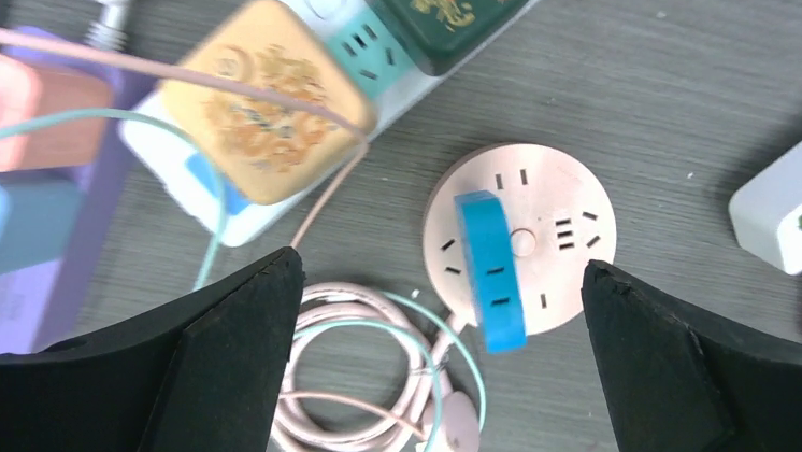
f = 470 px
### Left of the end effector or right of it, where's the white power strip at pixel (796, 209)?
Right!

### What left-right shift would put the TCP in line with the purple power strip at pixel (42, 292)?
Roughly 19 centimetres left for the purple power strip at pixel (42, 292).

### What depth would a depth sensor at the camera report for the purple power strip at pixel (42, 292)?
Depth: 22 centimetres.

### How far from the camera would you say the white power strip at pixel (796, 209) is?
About 23 centimetres.

